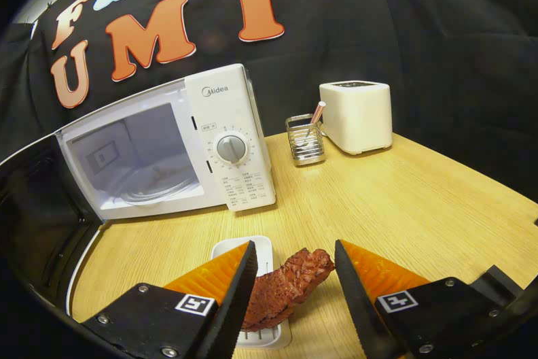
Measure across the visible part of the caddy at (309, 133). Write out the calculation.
True size: about 7.9 cm
Opposite edges: (287, 133), (322, 134)
Size in the image = sqrt((322 - 287)^2 + (134 - 133)^2) = 35 px
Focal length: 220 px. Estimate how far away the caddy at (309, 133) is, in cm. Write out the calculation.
Depth = focal length * true size / size in the image = 220 * 7.9 / 35 = 49.7 cm
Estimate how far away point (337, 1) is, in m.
0.589
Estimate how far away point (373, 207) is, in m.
0.296
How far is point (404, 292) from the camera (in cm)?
6.2
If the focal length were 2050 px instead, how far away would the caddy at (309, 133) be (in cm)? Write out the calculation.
Depth = focal length * true size / size in the image = 2050 * 7.9 / 35 = 462.7 cm
